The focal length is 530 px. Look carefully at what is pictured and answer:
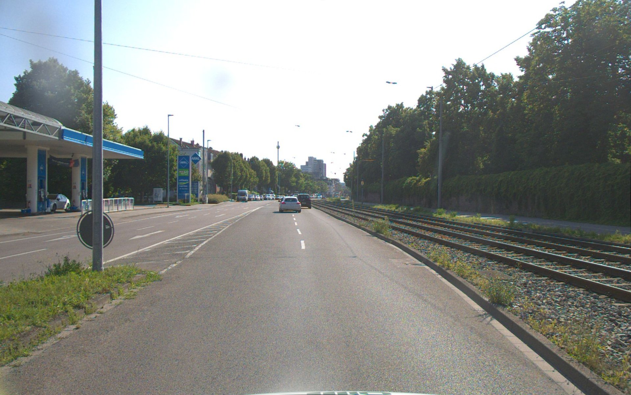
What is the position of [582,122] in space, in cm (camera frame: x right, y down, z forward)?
(1658, -430, 3364)

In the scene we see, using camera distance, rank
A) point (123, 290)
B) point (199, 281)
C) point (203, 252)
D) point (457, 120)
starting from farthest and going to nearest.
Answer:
point (457, 120)
point (203, 252)
point (199, 281)
point (123, 290)

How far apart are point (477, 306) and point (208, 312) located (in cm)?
374

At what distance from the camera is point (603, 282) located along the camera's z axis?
9.88m

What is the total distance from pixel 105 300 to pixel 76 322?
3.77ft

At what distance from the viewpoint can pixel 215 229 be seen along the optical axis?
23.4 metres

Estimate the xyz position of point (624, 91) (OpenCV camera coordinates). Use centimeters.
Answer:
(1948, -630, 3401)

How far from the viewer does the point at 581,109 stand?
34.5 m

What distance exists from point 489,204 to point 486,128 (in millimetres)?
12059

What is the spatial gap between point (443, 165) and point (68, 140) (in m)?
35.1

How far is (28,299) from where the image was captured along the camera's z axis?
6664 millimetres

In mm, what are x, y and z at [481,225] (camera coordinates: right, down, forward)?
(8040, 1504, 26475)

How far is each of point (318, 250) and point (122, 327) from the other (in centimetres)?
915

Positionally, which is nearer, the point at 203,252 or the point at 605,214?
the point at 203,252

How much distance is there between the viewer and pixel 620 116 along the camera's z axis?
40056 millimetres

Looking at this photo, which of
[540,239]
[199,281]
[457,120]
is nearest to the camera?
[199,281]

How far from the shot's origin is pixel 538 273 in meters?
10.8

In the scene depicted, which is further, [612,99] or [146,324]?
[612,99]

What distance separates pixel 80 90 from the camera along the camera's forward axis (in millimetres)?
63893

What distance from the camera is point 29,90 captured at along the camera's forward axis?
62.2 metres

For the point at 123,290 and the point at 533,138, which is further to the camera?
the point at 533,138

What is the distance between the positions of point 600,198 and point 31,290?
2643 centimetres

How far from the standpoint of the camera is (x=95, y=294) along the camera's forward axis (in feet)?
23.8
